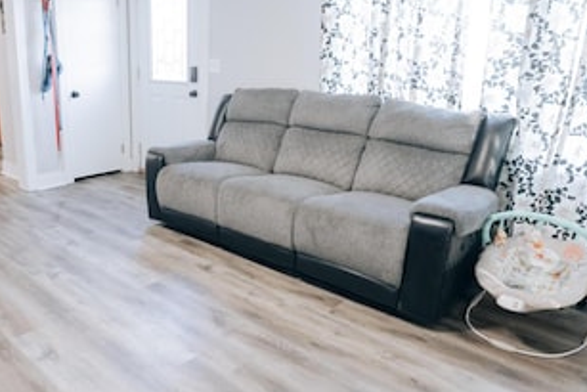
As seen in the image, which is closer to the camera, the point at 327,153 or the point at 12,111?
the point at 327,153

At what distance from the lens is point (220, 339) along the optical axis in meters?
2.29

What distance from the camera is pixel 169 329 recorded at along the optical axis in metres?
2.31

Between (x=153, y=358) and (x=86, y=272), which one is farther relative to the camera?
(x=86, y=272)

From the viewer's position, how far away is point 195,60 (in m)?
4.38

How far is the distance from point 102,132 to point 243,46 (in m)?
1.93

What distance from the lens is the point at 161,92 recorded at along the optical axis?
4.77m

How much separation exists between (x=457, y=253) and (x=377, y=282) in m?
0.39

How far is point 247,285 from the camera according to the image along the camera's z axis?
9.34ft

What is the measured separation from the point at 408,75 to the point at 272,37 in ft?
3.86

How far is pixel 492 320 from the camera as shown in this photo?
277cm

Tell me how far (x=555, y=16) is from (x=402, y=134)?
3.01 feet

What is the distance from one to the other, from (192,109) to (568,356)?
131 inches

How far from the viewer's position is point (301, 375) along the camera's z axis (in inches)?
83.5

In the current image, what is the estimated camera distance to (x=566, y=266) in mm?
2531

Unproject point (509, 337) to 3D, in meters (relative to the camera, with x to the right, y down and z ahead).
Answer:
(0.96, 0.66, 2.62)

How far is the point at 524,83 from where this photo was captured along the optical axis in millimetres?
2944

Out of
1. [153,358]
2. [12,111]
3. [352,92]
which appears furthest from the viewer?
[12,111]

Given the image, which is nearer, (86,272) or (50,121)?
(86,272)

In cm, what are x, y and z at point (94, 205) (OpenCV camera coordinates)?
(-177, 9, 401)

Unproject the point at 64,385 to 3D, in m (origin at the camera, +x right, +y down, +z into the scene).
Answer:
(-0.94, 0.78, 1.85)

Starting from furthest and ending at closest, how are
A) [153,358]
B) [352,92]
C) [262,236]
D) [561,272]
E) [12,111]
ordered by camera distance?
[12,111]
[352,92]
[262,236]
[561,272]
[153,358]

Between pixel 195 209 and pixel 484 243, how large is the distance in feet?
5.57
